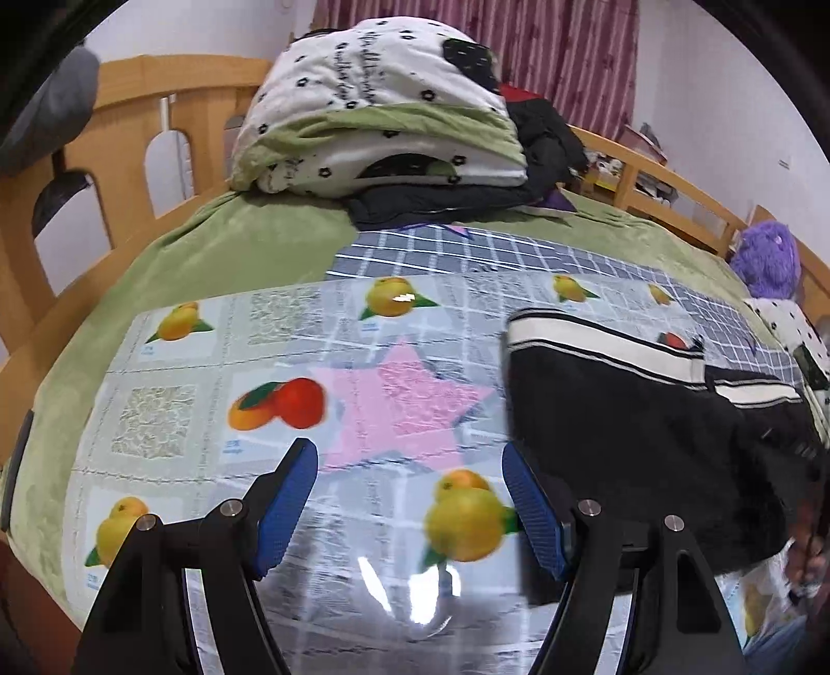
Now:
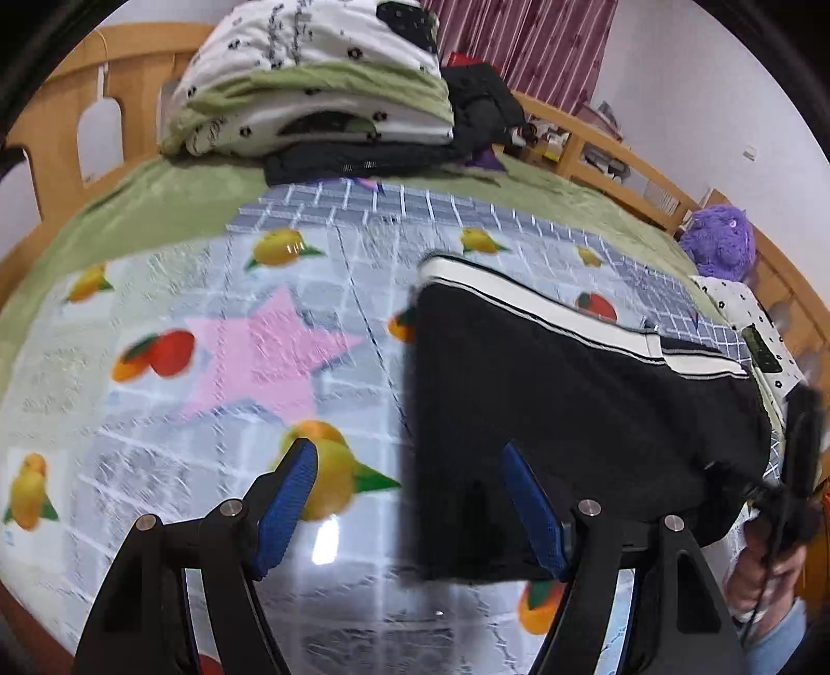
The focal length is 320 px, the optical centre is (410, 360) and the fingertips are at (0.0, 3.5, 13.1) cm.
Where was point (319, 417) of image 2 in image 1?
[465, 467]
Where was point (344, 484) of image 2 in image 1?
[494, 526]
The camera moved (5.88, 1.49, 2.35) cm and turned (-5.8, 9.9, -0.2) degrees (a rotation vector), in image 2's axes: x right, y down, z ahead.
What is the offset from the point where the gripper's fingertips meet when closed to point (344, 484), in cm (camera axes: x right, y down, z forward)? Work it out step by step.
Match in image 1: (494, 526)
Lens distortion: too large to triangulate
Estimated depth ~ 17.0 cm
Right of the camera ~ -3.8 cm
Down from the camera ~ 7.0 cm
Offset = (right, down, depth) - fingertips = (-3.8, 7.0, 17.0) - (0.0, 3.5, 13.1) = (-3.8, 3.5, 3.9) cm
Between the fingers? no
